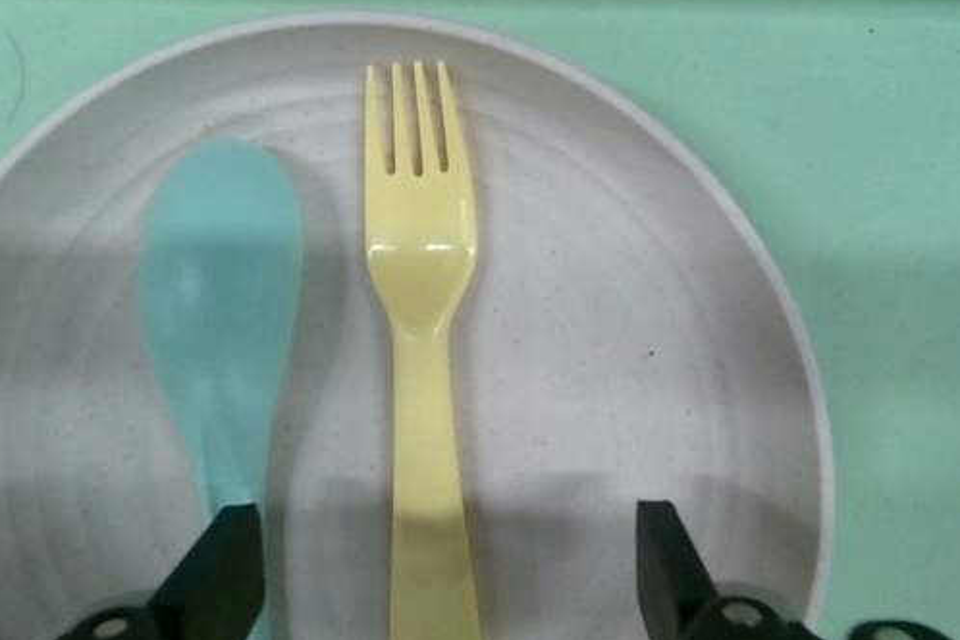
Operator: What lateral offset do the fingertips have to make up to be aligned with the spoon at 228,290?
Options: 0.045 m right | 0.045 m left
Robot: 0.045 m left
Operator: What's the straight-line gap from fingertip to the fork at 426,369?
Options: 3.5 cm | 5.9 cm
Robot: 3.5 cm
